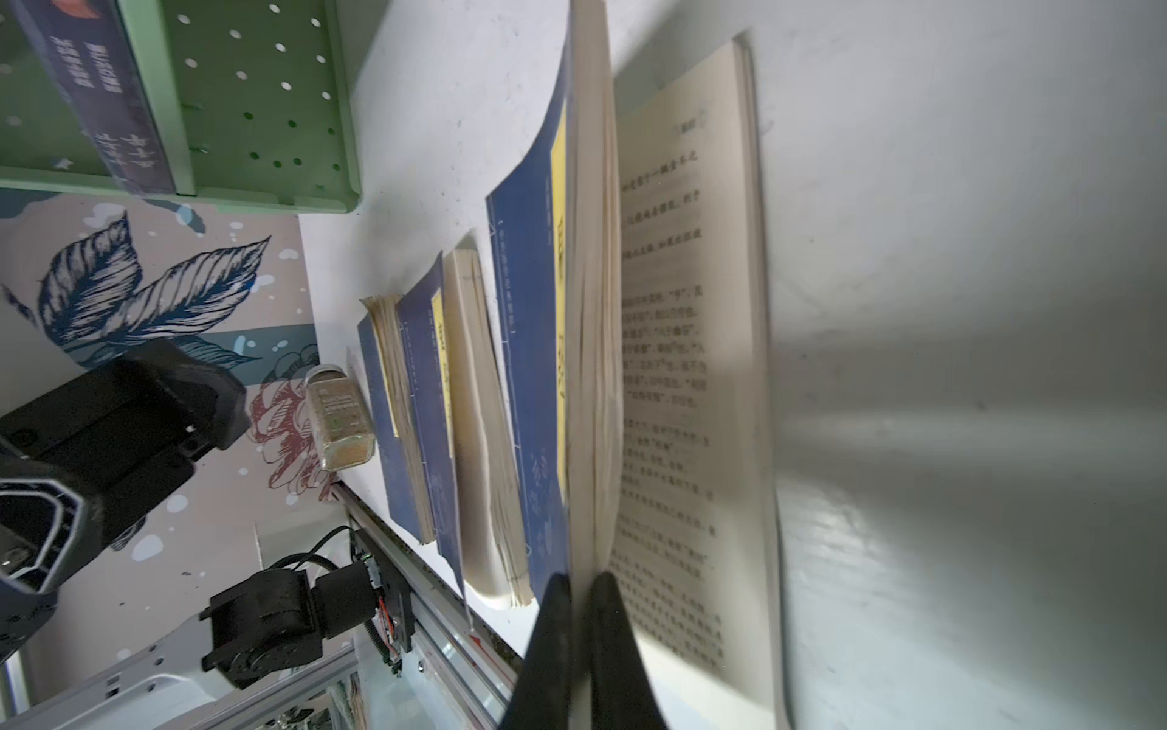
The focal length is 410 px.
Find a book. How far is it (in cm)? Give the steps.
Pixel: (492, 541)
Opposite edges: (453, 251), (502, 608)
Span in pixels = sqrt((502 - 453)^2 + (608 - 251)^2) = 360 px
Physical span: about 18.0 cm
Distance = focal length * physical span / span in pixels = 410 * 18.0 / 360 = 20.5 cm
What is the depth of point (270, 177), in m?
0.339
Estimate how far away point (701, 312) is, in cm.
12.2
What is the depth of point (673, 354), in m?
0.130
